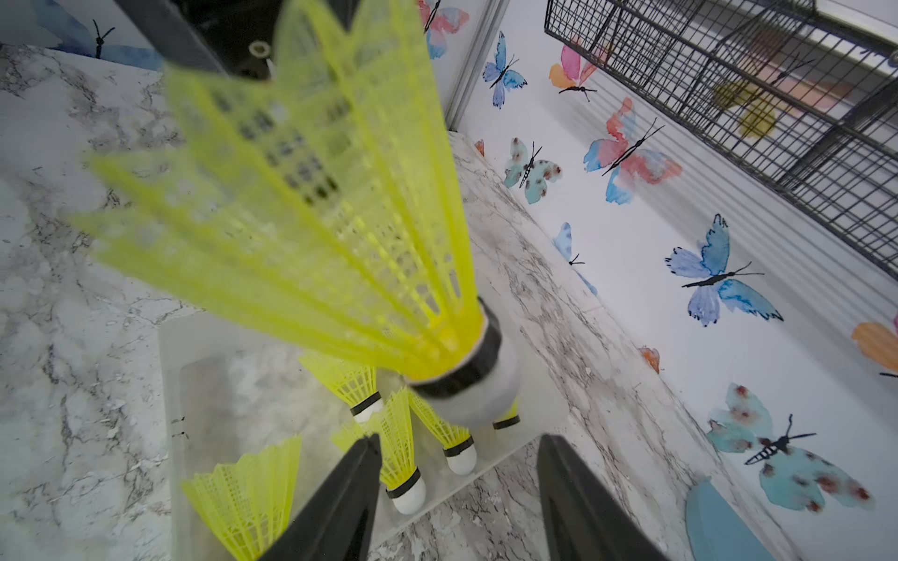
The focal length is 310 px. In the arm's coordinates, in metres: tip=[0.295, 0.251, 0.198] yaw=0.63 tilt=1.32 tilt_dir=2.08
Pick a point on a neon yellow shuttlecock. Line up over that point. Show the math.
Neon yellow shuttlecock: at (391, 423)
Where the gripper would land: (337, 558)
Error right in the image ≈ 0.009 m
Error up in the image ≈ 0.064 m
Image right, in the arm's axes = (cos(yaw), sin(yaw)) = (cos(0.63), sin(0.63)) = (0.808, 0.589)
Image up, in the arm's axes = (-sin(yaw), cos(yaw)) = (-0.589, 0.808)
Move = error right · image right + error up · image up = 0.009 · (0.808, 0.589) + 0.064 · (-0.589, 0.808) = (-0.030, 0.057) m
Target = tip + move = (0.295, 0.251) + (-0.030, 0.057) = (0.265, 0.308) m
Distance to move = √((-0.030)² + 0.057²) = 0.064 m
Already lined up (within 0.02 m)? 0.064 ≥ 0.02, so no
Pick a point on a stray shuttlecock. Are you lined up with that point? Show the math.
Stray shuttlecock: at (351, 378)
Where the gripper would land: (337, 558)
Error right in the image ≈ -0.025 m (measured in the arm's xy plane; from this camera angle, the point appears right of the landing spot)
Error up in the image ≈ 0.093 m
Image right, in the arm's axes = (cos(yaw), sin(yaw)) = (cos(0.63), sin(0.63)) = (0.808, 0.589)
Image up, in the arm's axes = (-sin(yaw), cos(yaw)) = (-0.589, 0.808)
Move = error right · image right + error up · image up = -0.025 · (0.808, 0.589) + 0.093 · (-0.589, 0.808) = (-0.075, 0.060) m
Target = tip + move = (0.295, 0.251) + (-0.075, 0.060) = (0.220, 0.311) m
Distance to move = √((-0.075)² + 0.060²) = 0.096 m
Lined up (within 0.02 m)? 0.096 ≥ 0.02, so no
